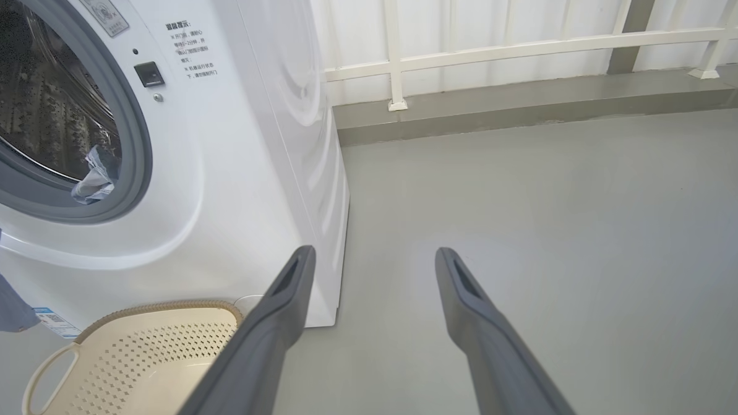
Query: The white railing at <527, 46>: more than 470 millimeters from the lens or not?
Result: yes
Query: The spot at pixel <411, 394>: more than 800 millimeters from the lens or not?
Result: no
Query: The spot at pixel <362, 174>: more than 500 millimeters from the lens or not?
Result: yes
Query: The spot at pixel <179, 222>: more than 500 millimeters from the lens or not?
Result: no
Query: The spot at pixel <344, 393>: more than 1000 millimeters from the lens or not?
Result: no
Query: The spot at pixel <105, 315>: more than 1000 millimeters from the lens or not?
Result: no
